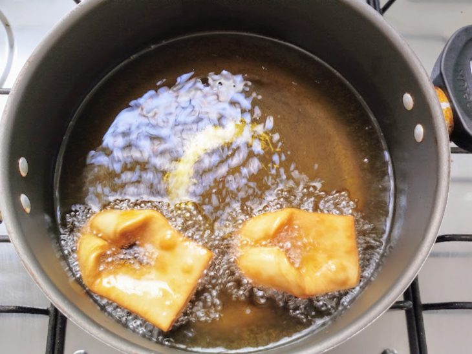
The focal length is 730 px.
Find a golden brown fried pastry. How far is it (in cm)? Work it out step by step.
Pixel: (145, 277)
Endpoints: (83, 230), (192, 292)
Span in the image = sqrt((192 - 83)**2 + (292 - 230)**2) = 125 px
Real span ~ 8.0 cm
Distance = focal length * real span / span in the image = 730 * 8.0 / 125 = 46.7 cm
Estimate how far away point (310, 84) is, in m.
0.54
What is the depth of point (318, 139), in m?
0.52
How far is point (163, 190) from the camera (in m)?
0.50
